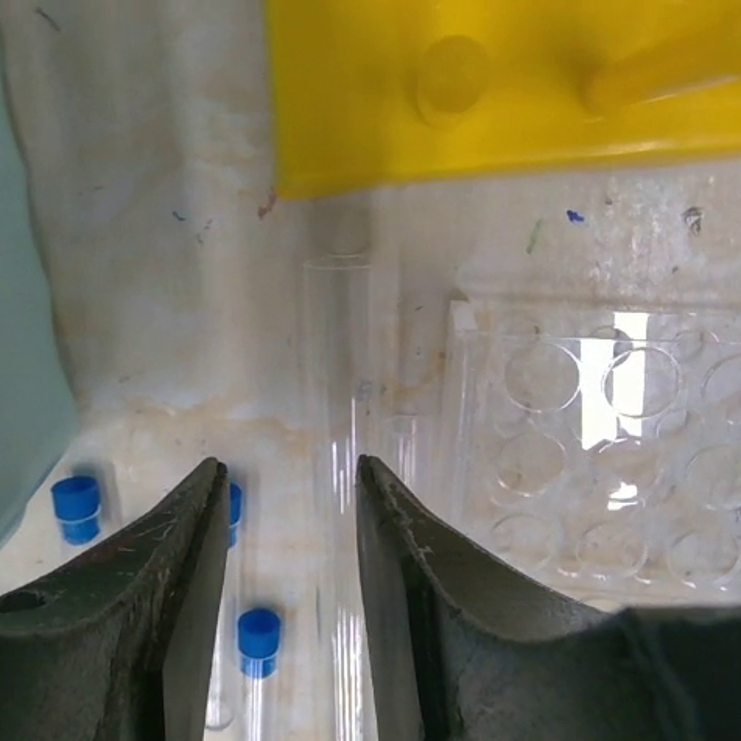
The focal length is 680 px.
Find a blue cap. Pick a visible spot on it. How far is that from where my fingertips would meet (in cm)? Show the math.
Where the fingertips would meet: at (292, 471), depth ≈ 14.9 cm
Blue cap: at (257, 623), depth ≈ 19.9 cm
Ahead = object depth − fingertip depth = 19.9 − 14.9 = 5.0 cm
Right of the fingertips ≈ -1.2 cm
Down from the fingertips ≈ 5.2 cm
Distance = √(ahead² + right² + down²) = √(5.0² + (-1.2)² + 5.2²) = 7.3 cm
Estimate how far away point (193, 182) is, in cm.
16.6
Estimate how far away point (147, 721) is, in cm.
7.0
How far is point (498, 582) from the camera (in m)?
0.08
